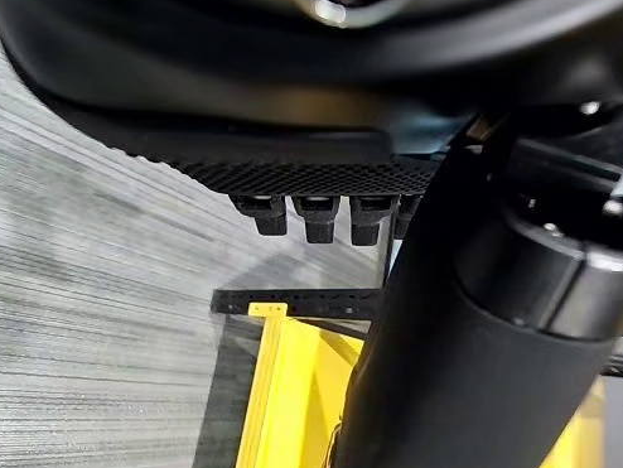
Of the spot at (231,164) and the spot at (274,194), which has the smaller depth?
spot at (231,164)

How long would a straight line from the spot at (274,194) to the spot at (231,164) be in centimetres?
2.9

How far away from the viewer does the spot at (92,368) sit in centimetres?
59.8

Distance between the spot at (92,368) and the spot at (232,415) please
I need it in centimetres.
27.7

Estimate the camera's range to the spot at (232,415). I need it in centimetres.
74.9

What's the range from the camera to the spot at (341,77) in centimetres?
5.0

